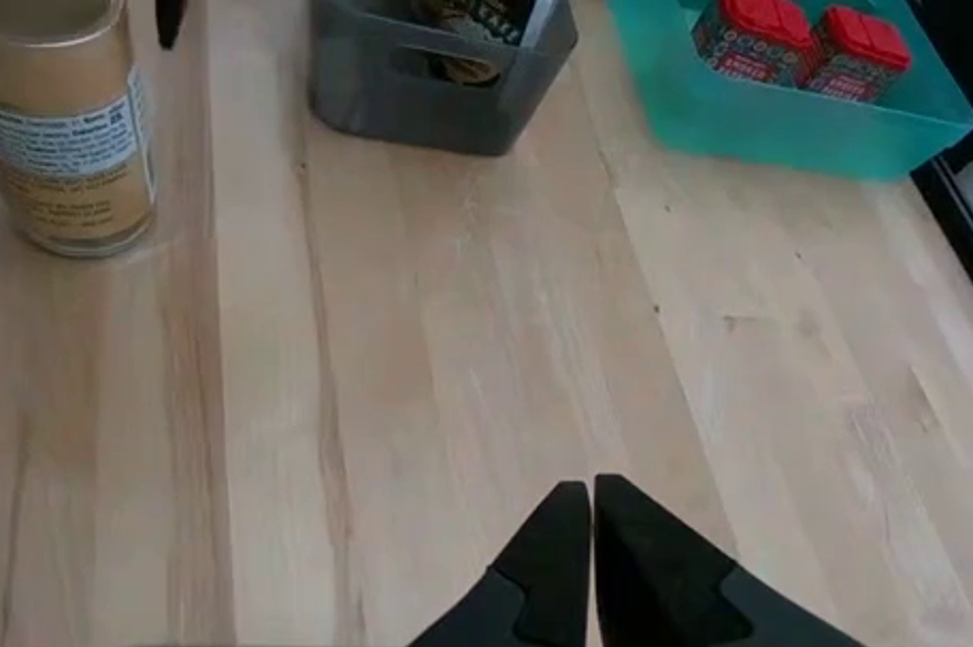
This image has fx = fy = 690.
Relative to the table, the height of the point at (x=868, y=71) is 0.06 m.
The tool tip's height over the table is 0.20 m.
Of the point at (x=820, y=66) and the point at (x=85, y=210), the point at (x=820, y=66) is higher.
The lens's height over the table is 0.29 m.
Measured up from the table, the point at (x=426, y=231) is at 0.00 m.
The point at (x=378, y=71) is 0.05 m above the table.
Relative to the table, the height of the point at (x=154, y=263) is 0.00 m.
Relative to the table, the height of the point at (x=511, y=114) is 0.03 m.
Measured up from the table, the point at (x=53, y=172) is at 0.05 m.
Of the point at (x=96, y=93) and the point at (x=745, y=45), the point at (x=745, y=45) is lower.
